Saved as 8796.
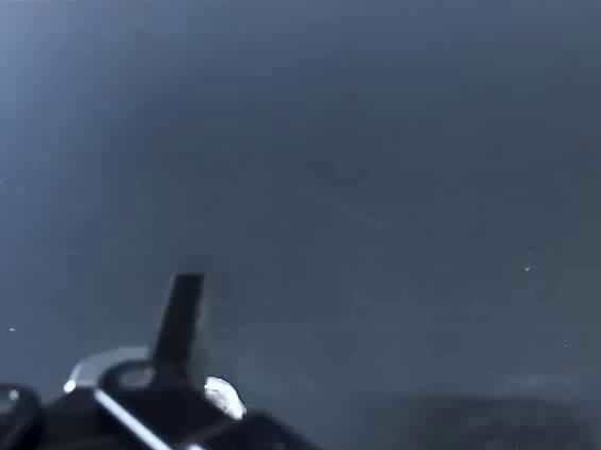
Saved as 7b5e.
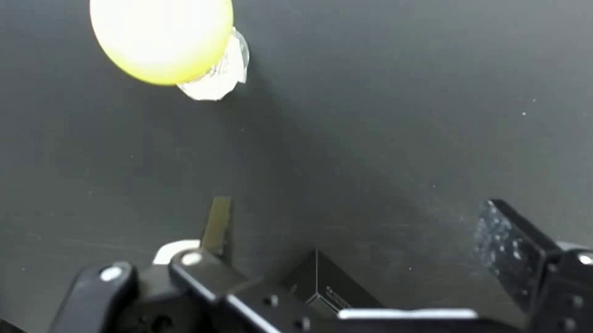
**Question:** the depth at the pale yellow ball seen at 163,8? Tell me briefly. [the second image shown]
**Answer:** Estimated at 21.9 cm.

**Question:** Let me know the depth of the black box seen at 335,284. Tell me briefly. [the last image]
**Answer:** Around 41.2 cm.

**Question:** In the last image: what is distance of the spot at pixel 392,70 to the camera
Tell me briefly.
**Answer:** About 38.8 cm from the camera.

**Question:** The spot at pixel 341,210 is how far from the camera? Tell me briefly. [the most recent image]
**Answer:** 43.1 cm from the camera.

